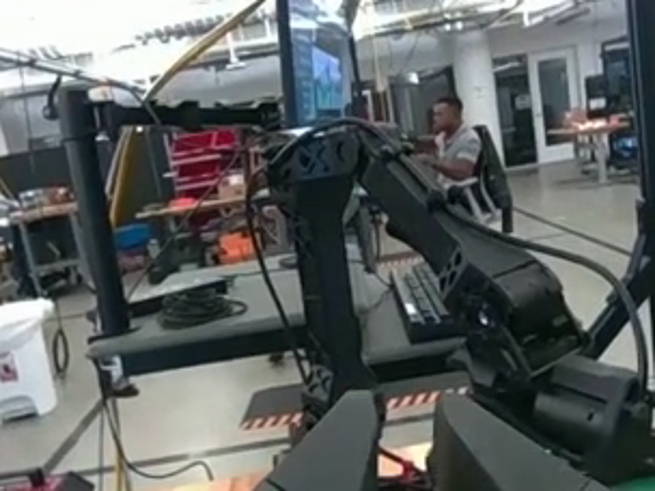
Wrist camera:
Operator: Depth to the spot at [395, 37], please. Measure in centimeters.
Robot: The depth is 525.8 cm.
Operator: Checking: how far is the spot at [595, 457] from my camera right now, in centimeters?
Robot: That's 46.9 cm.
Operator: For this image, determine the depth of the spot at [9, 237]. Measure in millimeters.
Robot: 4989 mm.
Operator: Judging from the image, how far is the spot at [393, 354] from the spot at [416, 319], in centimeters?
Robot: I get 8.4 cm.
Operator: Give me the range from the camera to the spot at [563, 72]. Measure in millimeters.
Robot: It's roughly 5303 mm from the lens.
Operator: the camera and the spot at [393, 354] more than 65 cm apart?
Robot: yes
